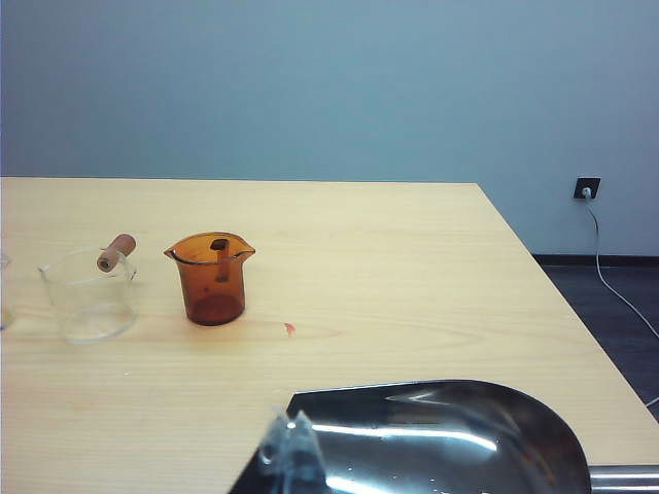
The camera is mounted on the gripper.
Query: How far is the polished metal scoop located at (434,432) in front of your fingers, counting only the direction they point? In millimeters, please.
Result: 112 mm
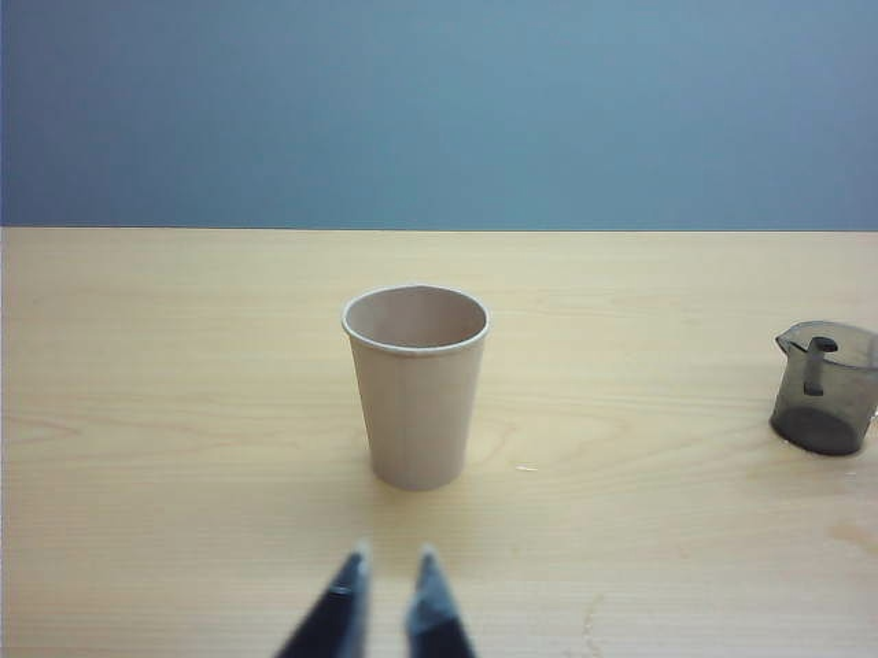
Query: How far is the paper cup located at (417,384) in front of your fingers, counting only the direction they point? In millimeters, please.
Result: 181 mm
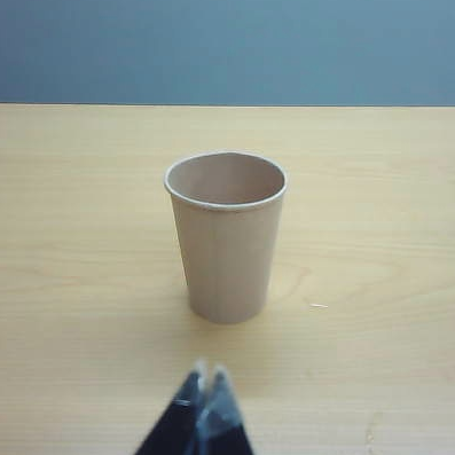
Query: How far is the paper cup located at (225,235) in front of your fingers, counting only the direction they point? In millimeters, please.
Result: 180 mm
